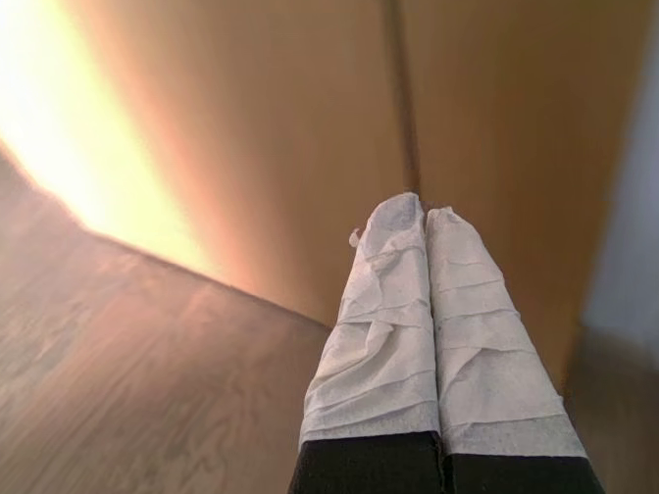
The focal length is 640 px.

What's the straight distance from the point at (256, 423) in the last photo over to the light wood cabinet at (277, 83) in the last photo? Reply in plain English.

Straight-line distance, the point at (256, 423) in the last photo to the light wood cabinet at (277, 83) in the last photo: 51.3 centimetres.

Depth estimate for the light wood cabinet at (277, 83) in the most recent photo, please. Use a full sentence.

Relative to the camera, the light wood cabinet at (277, 83) in the most recent photo sits at a depth of 50.7 centimetres.

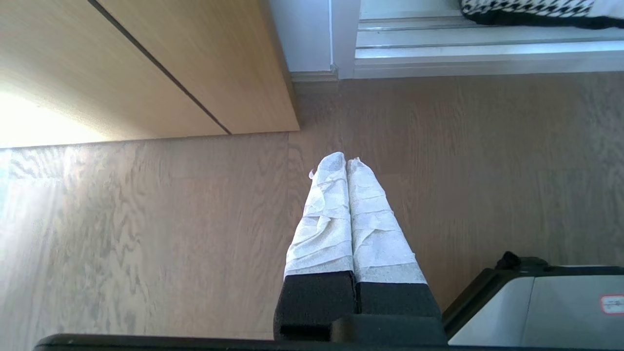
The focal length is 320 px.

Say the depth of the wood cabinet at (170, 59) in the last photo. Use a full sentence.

In camera coordinates, the wood cabinet at (170, 59) in the last photo has a depth of 40.3 centimetres.

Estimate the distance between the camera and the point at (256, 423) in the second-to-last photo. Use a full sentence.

Along the camera's viewing axis, the point at (256, 423) in the second-to-last photo is 86.1 centimetres out.

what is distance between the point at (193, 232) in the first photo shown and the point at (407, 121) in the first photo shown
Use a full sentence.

The estimated distance from the point at (407, 121) in the first photo shown to the point at (193, 232) in the first photo shown is 47.7 centimetres.

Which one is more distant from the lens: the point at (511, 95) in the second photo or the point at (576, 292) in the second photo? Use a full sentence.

Of the point at (511, 95) in the second photo and the point at (576, 292) in the second photo, the one sitting further away is the point at (511, 95) in the second photo.

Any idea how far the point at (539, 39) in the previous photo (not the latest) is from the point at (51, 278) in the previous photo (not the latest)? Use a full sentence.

The point at (539, 39) in the previous photo (not the latest) and the point at (51, 278) in the previous photo (not the latest) sit about 94.5 centimetres from each other.

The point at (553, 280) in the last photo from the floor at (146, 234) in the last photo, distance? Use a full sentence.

From the point at (553, 280) in the last photo to the floor at (146, 234) in the last photo it is 72.9 centimetres.

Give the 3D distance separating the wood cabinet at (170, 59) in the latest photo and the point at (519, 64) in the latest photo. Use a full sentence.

The actual distance between the wood cabinet at (170, 59) in the latest photo and the point at (519, 64) in the latest photo is close to 68.3 centimetres.

